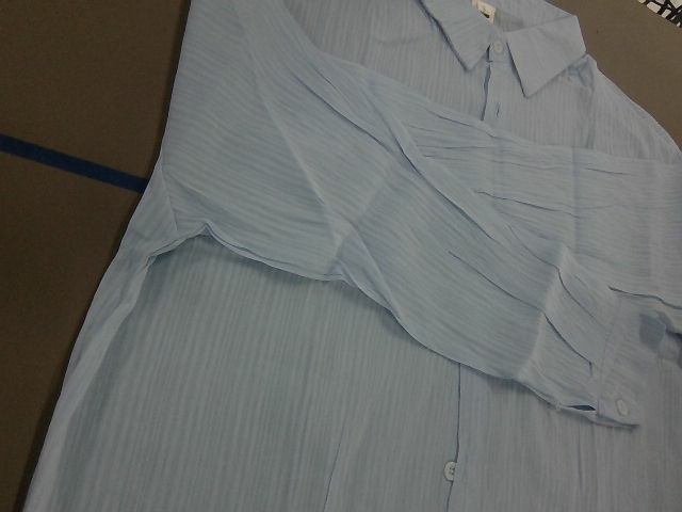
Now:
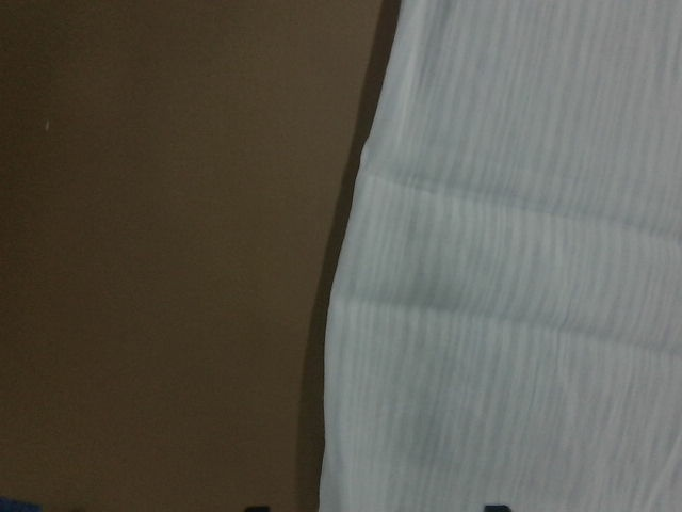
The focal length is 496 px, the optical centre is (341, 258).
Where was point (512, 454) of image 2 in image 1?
out of view
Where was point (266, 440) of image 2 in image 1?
out of view
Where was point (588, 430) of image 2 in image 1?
out of view
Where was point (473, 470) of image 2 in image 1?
out of view
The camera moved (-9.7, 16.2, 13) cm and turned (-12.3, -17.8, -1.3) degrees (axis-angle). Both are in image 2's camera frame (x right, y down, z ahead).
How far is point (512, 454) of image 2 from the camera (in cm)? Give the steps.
Same point in image 1: out of view, so can't triangulate
Estimated depth: about 17.8 cm
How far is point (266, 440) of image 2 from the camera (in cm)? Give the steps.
Same point in image 1: out of view, so can't triangulate
Estimated depth: about 17.1 cm
